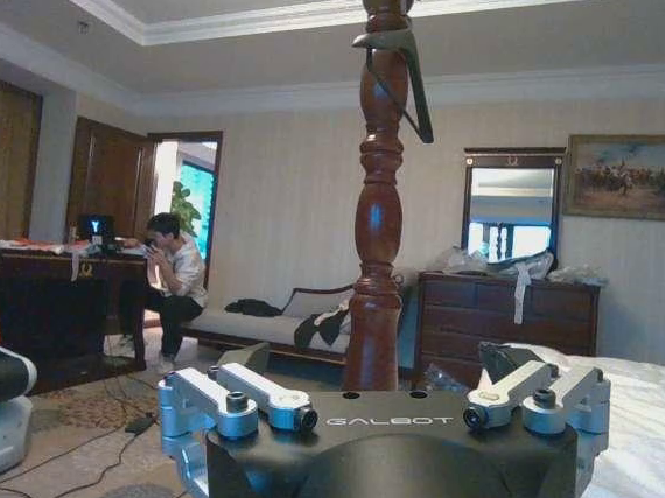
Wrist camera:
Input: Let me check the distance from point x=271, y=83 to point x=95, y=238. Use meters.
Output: Looks like 2.14 m.
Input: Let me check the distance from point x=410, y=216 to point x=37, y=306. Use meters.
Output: Looks like 2.66 m.
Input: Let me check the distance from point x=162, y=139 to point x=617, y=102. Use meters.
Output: Looks like 4.17 m.
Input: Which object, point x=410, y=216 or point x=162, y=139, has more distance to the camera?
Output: Point x=162, y=139, it's more distant.
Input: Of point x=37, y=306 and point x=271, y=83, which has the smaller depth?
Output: Point x=37, y=306, I think.
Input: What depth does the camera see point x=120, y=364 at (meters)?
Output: It's 3.24 m away.
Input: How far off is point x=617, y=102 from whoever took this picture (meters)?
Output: Looks like 3.28 m.
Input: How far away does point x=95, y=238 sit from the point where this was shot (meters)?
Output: Looks like 3.04 m.
